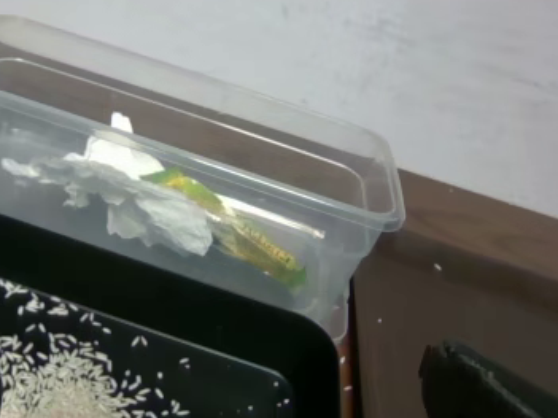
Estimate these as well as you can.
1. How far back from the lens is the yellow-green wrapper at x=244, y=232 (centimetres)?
The yellow-green wrapper at x=244, y=232 sits about 31.1 centimetres away.
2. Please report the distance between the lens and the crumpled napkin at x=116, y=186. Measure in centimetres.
I'd estimate 30.6 centimetres.
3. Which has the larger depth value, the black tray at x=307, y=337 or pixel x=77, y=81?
Pixel x=77, y=81 is further.
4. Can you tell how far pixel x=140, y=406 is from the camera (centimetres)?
About 26.6 centimetres.
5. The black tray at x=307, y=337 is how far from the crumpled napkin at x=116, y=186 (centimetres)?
Best guess: 14.4 centimetres.
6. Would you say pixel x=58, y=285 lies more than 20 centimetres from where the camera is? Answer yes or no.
yes
